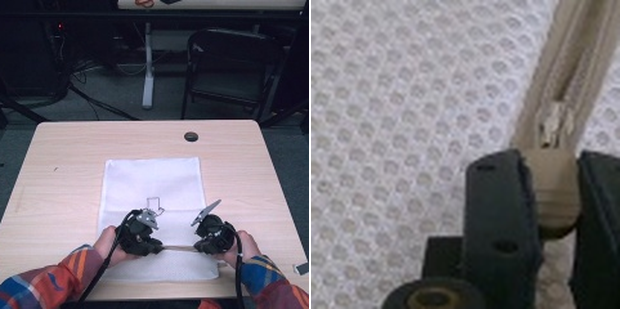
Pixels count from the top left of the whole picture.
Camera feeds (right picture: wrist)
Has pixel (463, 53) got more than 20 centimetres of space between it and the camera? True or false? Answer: false
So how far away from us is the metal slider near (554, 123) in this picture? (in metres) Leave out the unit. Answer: 0.134
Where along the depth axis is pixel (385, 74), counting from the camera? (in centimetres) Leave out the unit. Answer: 13.6
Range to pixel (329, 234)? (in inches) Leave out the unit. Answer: 4.9
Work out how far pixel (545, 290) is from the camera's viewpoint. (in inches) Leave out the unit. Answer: 4.5
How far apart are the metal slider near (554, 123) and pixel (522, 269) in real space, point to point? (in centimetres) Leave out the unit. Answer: 6.2
